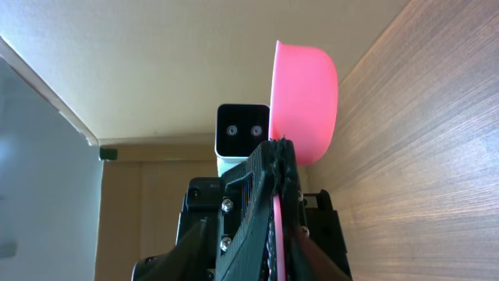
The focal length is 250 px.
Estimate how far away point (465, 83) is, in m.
0.371
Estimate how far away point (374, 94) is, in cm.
56.9
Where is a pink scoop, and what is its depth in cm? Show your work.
Pixel: (304, 98)
Opposite edges: (270, 101), (336, 107)
Span in the image = √((336 − 270)² + (107 − 101)²) = 66 px
True span ≈ 3.4 cm
Depth = focal length × true span ÷ span in the image = 250 × 3.4 ÷ 66 = 12.9 cm
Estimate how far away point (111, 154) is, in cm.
89.7
